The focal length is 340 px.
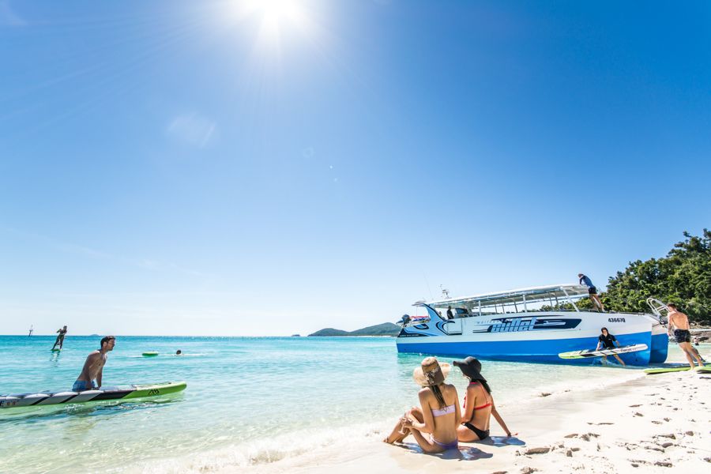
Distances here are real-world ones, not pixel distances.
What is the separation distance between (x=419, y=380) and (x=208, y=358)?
91.3 ft

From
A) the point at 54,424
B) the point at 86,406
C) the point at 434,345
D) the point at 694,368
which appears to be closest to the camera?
the point at 54,424

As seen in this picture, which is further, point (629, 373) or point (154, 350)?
point (154, 350)

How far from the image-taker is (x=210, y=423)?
7285 millimetres

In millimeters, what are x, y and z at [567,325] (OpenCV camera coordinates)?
(10657, 4425, 17109)

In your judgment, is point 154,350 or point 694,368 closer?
point 694,368

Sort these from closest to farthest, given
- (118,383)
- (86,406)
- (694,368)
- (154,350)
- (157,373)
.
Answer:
1. (86,406)
2. (694,368)
3. (118,383)
4. (157,373)
5. (154,350)

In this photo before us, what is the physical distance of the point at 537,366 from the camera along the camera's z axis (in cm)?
1634

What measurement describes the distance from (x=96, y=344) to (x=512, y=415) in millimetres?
82127

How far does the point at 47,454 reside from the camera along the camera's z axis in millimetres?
5473

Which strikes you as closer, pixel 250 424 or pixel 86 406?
pixel 250 424

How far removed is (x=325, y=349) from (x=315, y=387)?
40.3 m

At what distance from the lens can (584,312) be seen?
16.9 metres

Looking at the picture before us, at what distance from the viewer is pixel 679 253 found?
47.1 meters

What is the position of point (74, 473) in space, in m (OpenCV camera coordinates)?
(-3.86, 3.25, 4.68)

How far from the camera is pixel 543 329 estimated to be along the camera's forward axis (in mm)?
17938

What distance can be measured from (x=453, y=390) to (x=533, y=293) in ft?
59.6

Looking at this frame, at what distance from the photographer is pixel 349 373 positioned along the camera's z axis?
16.2 metres

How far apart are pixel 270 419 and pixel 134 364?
19.8 meters

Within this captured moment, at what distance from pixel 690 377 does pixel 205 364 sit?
2299 centimetres

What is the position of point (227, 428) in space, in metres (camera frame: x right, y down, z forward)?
(-2.60, 3.88, 6.89)

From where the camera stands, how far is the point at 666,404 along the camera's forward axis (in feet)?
21.3

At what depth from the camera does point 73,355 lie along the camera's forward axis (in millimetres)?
31312
